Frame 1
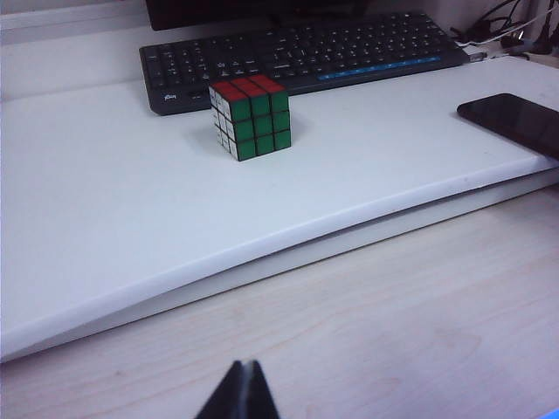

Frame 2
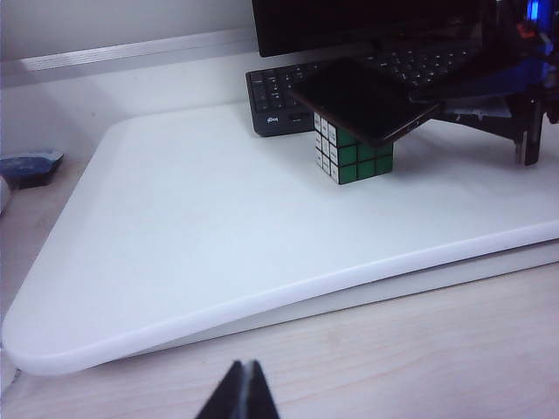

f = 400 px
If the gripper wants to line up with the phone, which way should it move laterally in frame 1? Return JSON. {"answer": "right"}
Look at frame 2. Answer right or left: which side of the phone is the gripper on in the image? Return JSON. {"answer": "left"}
